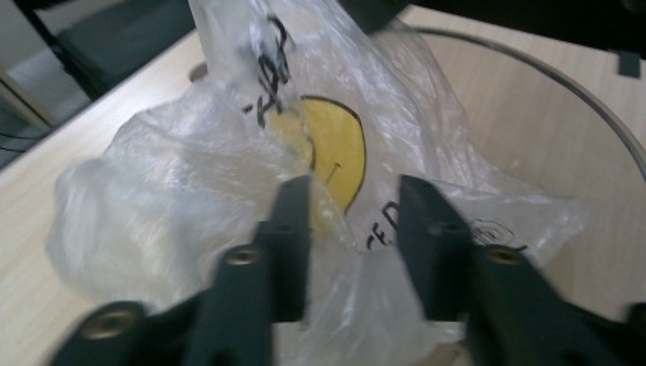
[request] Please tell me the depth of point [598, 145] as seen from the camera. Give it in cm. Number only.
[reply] 31.3
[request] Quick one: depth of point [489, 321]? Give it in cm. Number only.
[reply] 5.8
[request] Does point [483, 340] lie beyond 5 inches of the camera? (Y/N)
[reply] N
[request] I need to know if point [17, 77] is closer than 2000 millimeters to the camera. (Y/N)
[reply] Y
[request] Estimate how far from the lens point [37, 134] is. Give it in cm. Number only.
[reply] 124.9
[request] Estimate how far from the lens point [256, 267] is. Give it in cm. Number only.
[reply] 6.4
